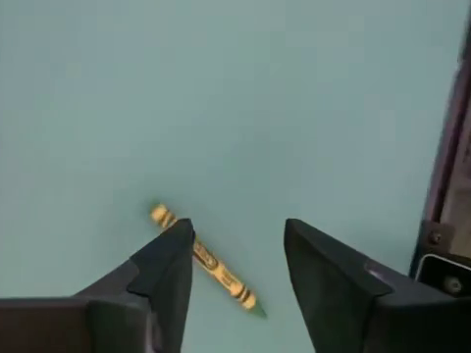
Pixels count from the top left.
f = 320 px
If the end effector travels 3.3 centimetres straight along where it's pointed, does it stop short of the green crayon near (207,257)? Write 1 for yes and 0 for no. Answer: 1
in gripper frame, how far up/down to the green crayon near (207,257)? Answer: Go 5.3 centimetres down.
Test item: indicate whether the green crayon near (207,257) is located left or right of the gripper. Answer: Left, I think.
